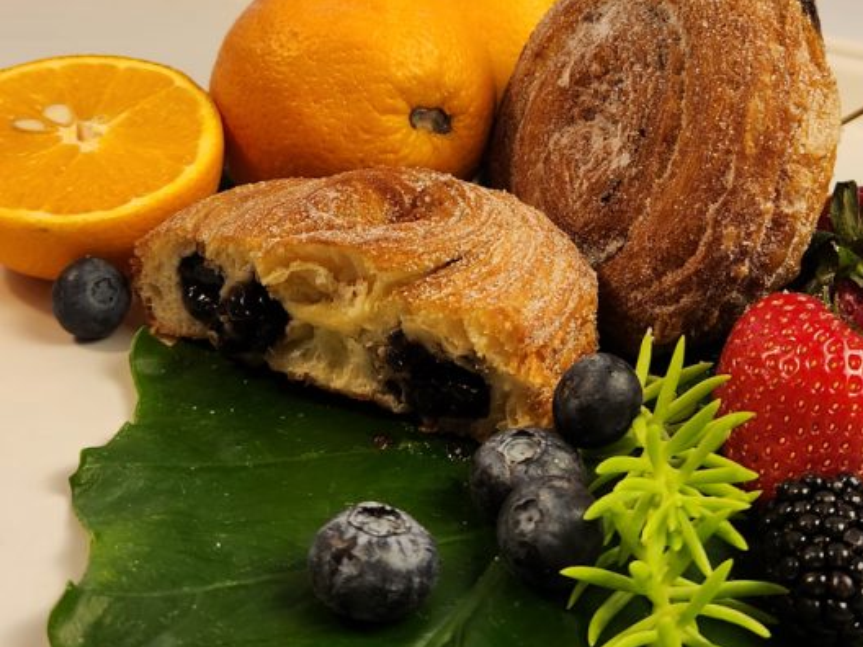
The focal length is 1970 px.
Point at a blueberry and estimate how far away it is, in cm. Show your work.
Position in the image: (373, 564)
Edges: (308, 562), (438, 564)
Apparent size = √((438 − 308)² + (564 − 562)²) = 130 px
Physical size ≈ 2.1 cm
Distance = focal length × physical size ÷ apparent size = 1970 × 2.1 ÷ 130 = 31.8 cm
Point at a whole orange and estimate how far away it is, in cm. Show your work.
Position in the image: (352, 75)
Edges: (211, 75), (492, 82)
Apparent size = √((492 − 211)² + (82 − 75)²) = 281 px
Physical size ≈ 6.0 cm
Distance = focal length × physical size ÷ apparent size = 1970 × 6.0 ÷ 281 = 42.1 cm
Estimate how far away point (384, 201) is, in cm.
38.6
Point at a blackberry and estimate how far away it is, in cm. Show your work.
Position in the image: (829, 561)
Edges: (804, 476), (854, 646)
Apparent size = √((854 − 804)² + (646 − 476)²) = 177 px
Physical size ≈ 2.8 cm
Distance = focal length × physical size ÷ apparent size = 1970 × 2.8 ÷ 177 = 31.2 cm
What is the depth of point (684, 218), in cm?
37.7
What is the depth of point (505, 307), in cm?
35.7
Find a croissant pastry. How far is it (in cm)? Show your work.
Position in the image: (380, 293)
Edges: (138, 250), (595, 329)
Apparent size = √((595 − 138)² + (329 − 250)²) = 464 px
Physical size ≈ 8.8 cm
Distance = focal length × physical size ÷ apparent size = 1970 × 8.8 ÷ 464 = 37.4 cm
